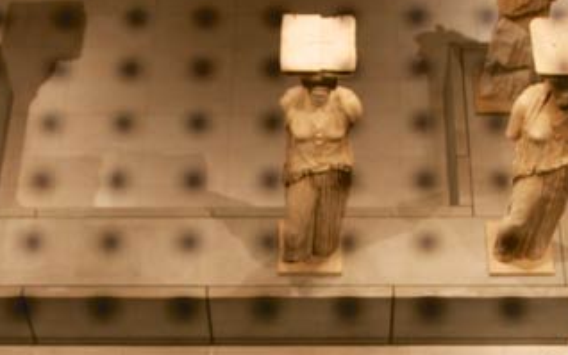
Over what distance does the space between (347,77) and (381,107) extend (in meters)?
0.40

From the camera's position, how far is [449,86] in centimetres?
1055

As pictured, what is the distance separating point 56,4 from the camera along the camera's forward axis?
1156 centimetres

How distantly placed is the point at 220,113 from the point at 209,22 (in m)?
1.00

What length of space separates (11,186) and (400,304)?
323 centimetres

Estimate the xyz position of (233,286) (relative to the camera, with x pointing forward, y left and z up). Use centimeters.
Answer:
(934, 35, -75)

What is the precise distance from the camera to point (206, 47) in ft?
36.9

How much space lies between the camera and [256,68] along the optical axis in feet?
36.4

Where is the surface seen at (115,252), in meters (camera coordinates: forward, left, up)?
(9.51, 1.18, -0.53)

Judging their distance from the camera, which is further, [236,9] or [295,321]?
[236,9]

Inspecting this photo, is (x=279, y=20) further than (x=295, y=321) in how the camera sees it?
Yes

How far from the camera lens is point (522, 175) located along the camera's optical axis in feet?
28.3

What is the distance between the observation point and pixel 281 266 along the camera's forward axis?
30.8 ft

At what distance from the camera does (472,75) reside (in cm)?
1052

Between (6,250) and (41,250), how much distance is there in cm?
26

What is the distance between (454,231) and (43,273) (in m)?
2.89

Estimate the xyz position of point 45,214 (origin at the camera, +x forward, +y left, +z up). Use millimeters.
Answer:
(9651, 1696, -268)

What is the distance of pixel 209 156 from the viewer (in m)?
10.6

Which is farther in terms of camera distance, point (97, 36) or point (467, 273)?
point (97, 36)

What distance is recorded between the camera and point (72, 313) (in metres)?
9.44

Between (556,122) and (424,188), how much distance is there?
85.0 inches
